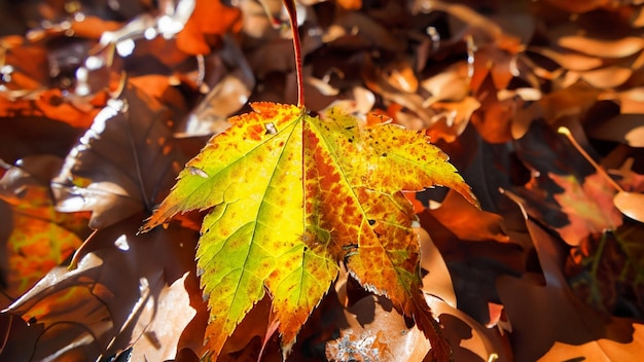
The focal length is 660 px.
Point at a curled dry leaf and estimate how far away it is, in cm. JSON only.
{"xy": [119, 161], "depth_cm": 22.1}
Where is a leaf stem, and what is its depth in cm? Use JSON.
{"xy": [589, 158], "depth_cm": 22.9}
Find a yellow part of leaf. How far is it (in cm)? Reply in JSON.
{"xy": [303, 211], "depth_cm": 18.0}
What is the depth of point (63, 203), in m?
0.21
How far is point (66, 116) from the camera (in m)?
0.24
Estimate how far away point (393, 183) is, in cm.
17.9
